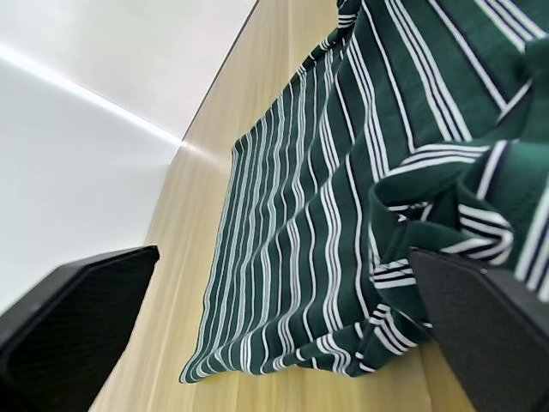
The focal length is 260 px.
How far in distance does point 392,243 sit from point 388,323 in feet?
0.13

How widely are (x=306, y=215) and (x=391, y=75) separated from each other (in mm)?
109

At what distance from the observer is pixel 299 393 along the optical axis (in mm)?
165

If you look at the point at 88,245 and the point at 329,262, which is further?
the point at 88,245

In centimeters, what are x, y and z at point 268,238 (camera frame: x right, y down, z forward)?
(-1.1, 1.4, 25.1)

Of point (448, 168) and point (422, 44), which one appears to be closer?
point (448, 168)

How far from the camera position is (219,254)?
13.50 inches

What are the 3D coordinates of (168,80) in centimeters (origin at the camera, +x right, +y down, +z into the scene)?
(-32.6, -42.3, 76.9)

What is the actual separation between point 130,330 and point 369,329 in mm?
102

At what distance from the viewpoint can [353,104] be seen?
19.4 centimetres

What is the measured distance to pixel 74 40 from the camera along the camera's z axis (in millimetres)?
669

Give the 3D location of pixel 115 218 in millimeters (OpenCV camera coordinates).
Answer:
(-462, -14, 735)

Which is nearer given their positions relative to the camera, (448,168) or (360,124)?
(448,168)

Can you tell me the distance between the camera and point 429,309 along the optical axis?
2.95 inches

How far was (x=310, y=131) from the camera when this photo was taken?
0.25 m

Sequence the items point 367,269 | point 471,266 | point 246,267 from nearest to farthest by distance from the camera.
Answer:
point 471,266 → point 367,269 → point 246,267

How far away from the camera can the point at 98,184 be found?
2.416 feet

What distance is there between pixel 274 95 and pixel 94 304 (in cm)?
36.7

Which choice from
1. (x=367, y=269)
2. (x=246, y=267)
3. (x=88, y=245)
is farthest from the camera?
(x=88, y=245)

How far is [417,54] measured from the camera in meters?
0.15

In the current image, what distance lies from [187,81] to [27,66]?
43.0cm

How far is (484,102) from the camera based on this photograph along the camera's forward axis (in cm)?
11.9

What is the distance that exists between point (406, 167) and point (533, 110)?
61mm
